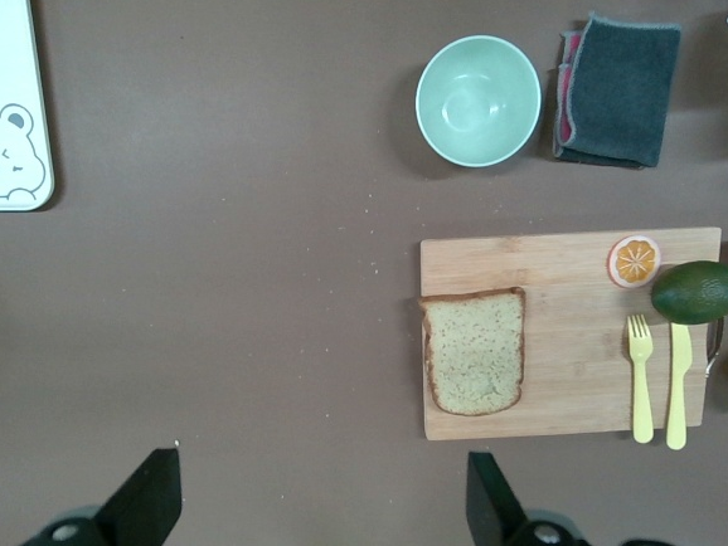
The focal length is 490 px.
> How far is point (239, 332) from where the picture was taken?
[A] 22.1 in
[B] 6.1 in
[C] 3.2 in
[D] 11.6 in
A
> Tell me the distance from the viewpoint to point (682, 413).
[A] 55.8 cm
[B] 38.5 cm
A
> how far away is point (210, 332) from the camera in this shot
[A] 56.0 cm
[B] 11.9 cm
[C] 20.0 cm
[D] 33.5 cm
A
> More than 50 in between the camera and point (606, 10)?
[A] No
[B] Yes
A
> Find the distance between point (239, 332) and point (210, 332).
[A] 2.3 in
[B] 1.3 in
B
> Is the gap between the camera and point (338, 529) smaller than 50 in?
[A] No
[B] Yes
B
